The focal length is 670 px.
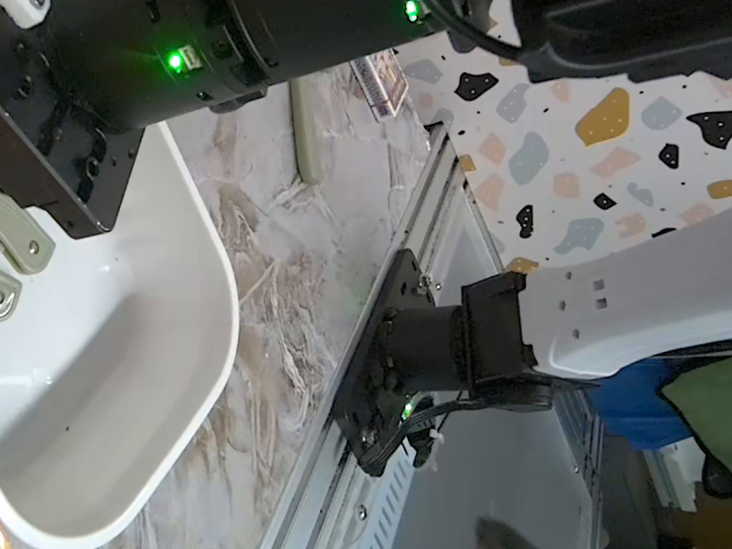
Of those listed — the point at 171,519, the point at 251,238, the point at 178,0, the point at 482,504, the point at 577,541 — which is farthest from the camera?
the point at 577,541

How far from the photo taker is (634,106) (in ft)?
2.485

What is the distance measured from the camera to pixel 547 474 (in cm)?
93.2

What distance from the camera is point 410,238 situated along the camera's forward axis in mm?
691

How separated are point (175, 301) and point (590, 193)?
23.19 inches

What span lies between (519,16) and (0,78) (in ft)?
0.407

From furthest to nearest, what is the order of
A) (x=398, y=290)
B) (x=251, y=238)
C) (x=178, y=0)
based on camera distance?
(x=398, y=290)
(x=251, y=238)
(x=178, y=0)

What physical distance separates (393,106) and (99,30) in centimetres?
51.7

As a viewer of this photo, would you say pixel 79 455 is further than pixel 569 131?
No

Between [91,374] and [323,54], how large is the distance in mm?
223

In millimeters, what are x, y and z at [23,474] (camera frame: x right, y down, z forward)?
(-149, 84, 276)

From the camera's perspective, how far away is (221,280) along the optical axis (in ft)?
1.106

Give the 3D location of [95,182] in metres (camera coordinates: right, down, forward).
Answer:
(-0.080, -0.025, 0.185)

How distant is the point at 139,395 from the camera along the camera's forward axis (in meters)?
0.321

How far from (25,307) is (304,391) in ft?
0.805

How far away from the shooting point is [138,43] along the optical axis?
0.164m

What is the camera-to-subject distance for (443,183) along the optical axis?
0.786 m

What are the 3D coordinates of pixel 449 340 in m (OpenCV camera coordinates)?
(0.055, 0.045, 0.567)

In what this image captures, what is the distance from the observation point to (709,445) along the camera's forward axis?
108.7 cm

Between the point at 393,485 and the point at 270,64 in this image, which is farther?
the point at 393,485

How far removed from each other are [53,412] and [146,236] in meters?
0.095

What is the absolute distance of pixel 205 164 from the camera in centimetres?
43.1

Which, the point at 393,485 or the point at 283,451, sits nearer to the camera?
the point at 283,451
